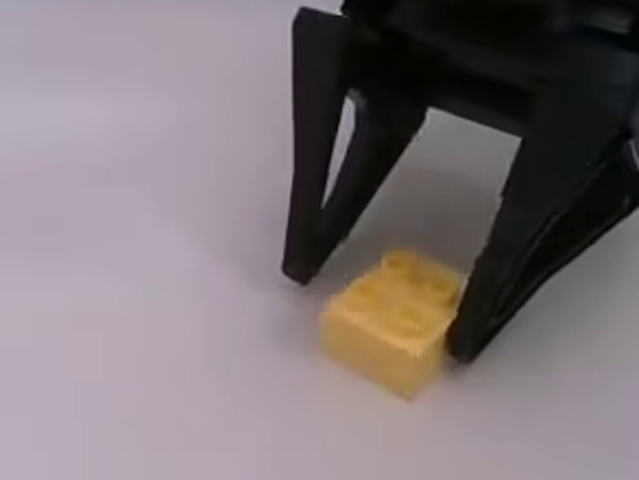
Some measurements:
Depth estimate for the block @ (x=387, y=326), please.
24.1 centimetres

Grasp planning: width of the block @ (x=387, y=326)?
3.2 centimetres

